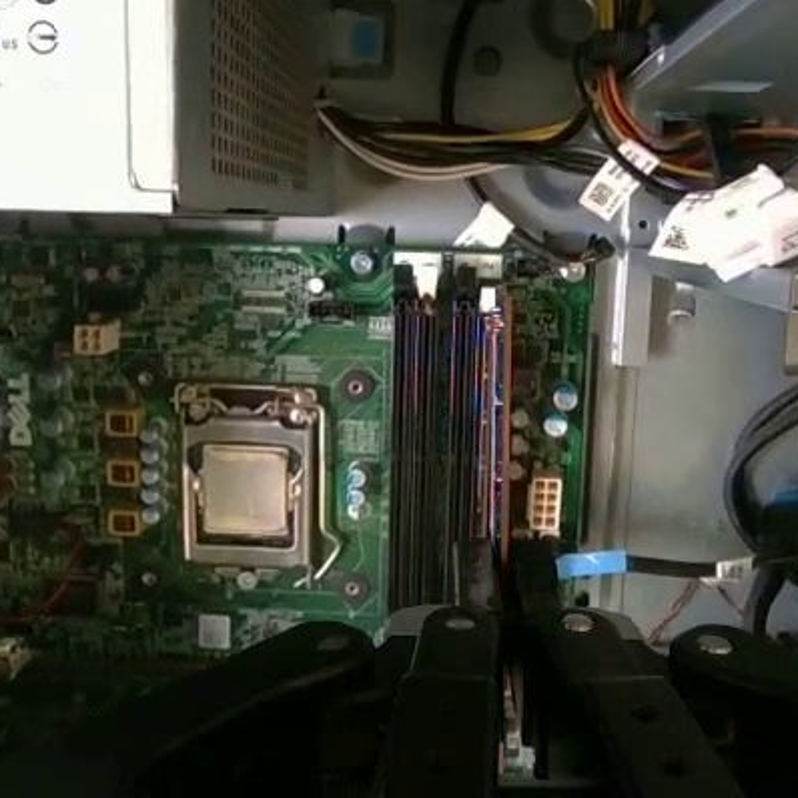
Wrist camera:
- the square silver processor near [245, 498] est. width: 0.031 m
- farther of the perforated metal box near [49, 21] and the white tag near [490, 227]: The white tag
